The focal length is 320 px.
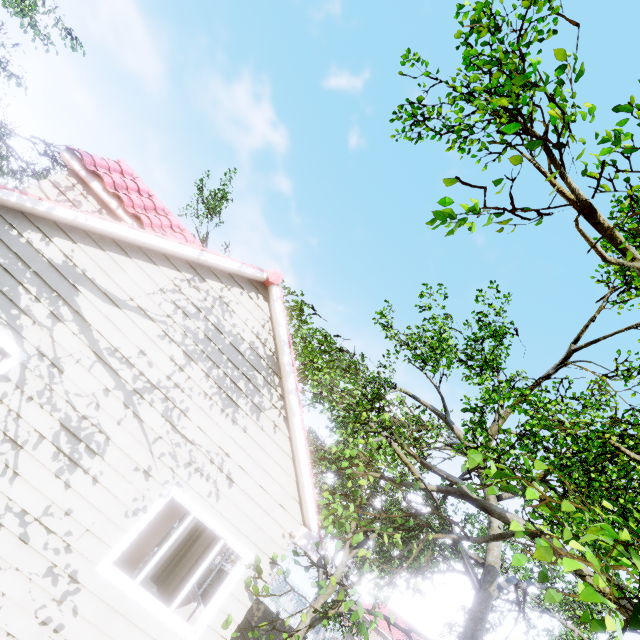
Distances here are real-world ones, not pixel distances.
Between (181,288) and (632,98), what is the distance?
7150 mm

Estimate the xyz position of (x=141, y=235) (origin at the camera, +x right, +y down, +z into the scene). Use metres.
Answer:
(-3.22, -1.53, 5.78)

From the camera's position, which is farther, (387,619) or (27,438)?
(387,619)

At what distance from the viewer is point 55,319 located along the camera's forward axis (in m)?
5.12

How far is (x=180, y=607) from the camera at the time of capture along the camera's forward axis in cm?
676

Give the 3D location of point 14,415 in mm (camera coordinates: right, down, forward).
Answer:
(-4430, 1385, 4641)

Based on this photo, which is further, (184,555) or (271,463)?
(184,555)

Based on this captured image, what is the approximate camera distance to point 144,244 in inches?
232

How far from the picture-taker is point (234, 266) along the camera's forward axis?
21.5 ft

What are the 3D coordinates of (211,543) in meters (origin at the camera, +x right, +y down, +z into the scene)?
(-2.70, 5.55, 7.95)

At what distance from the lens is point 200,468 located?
5672 mm

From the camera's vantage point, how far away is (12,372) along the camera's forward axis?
4727 millimetres

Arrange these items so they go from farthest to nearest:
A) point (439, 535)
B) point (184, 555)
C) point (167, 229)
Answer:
point (184, 555)
point (167, 229)
point (439, 535)

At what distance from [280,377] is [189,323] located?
213 centimetres

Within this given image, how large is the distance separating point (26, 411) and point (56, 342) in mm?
1063

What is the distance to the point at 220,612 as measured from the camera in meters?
5.36

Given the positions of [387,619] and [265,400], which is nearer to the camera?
[265,400]

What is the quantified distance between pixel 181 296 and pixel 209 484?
11.4ft

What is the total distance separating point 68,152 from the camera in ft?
19.7

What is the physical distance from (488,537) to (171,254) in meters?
8.28

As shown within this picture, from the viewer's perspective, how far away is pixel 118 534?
4.93m

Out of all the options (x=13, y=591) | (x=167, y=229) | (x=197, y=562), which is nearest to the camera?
(x=13, y=591)

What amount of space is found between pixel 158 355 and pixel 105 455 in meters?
1.72
